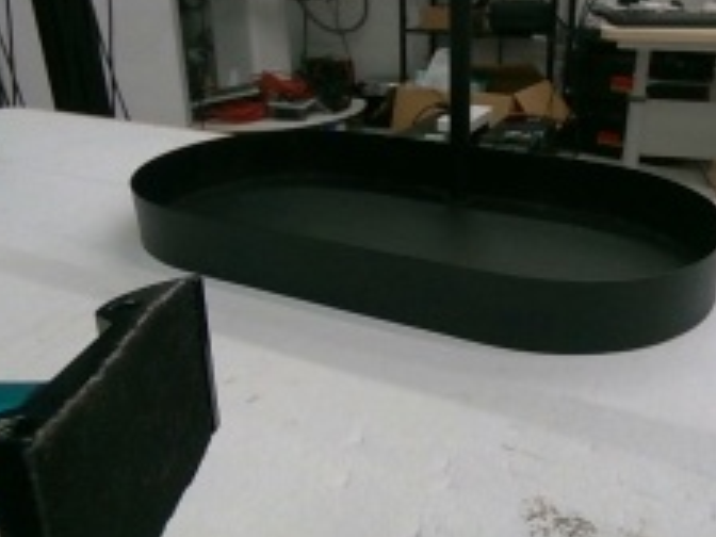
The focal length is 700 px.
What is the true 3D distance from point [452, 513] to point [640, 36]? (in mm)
1287 millimetres
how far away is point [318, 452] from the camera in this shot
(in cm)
20.6 centimetres
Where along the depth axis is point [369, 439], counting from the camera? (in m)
0.209 metres
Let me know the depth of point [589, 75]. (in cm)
258.2 centimetres
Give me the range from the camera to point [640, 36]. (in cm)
125.5 centimetres
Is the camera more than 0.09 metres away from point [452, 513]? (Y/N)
Y
